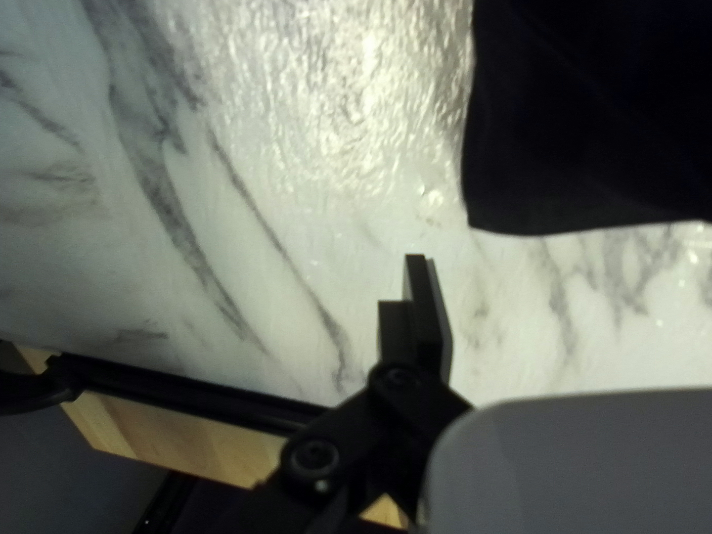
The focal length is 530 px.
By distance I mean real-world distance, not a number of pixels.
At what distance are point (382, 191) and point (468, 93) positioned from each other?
4.7 cm

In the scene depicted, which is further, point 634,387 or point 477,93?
point 634,387

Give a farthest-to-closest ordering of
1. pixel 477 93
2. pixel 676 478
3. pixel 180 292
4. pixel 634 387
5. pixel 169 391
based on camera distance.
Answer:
1. pixel 169 391
2. pixel 180 292
3. pixel 634 387
4. pixel 477 93
5. pixel 676 478

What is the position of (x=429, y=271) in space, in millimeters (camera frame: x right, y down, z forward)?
(19, 1, 138)

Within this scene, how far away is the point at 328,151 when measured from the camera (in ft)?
0.630

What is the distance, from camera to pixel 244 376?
0.308m

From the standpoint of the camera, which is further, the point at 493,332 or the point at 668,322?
the point at 493,332

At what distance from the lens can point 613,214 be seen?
0.174m

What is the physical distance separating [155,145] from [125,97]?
0.79 inches

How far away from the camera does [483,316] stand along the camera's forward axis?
224 mm

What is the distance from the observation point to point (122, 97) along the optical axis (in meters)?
0.202

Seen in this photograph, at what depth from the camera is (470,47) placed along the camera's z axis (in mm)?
156

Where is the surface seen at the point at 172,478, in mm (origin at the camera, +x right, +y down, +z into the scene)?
(-232, 267, 680)

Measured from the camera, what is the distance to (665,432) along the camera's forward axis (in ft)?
0.248

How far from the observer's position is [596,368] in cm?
22.6

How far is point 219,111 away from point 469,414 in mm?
152

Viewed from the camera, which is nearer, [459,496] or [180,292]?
[459,496]

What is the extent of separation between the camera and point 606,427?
0.077 meters

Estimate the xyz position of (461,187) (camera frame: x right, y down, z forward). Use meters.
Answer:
(0.036, -0.027, 0.186)

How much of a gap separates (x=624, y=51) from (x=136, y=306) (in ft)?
0.822

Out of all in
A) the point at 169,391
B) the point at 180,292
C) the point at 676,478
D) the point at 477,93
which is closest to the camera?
the point at 676,478

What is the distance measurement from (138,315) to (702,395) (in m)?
0.275

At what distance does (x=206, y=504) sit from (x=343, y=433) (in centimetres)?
66.6
